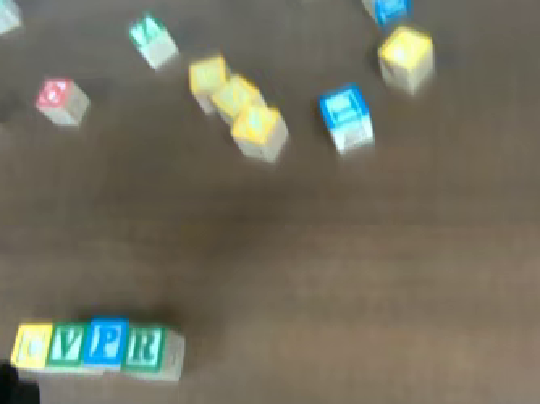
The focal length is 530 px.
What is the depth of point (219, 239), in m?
0.404
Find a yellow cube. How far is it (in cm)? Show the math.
Location: (405, 54)
Opposite edges: (395, 85), (418, 32)
Size in pixels = √((418 − 395)² + (85 − 32)²) = 58 px
True size ≈ 4.3 cm
Distance from the camera = focal length × true size / size in pixels = 530 × 4.3 / 58 = 39.3 cm
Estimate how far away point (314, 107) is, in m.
0.435
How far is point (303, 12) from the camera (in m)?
0.486
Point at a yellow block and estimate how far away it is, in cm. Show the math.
Location: (34, 333)
Opposite edges: (27, 367), (35, 324)
Size in pixels = √((35 − 27)² + (367 − 324)²) = 44 px
True size ≈ 3.0 cm
Distance from the camera = focal length × true size / size in pixels = 530 × 3.0 / 44 = 36.1 cm
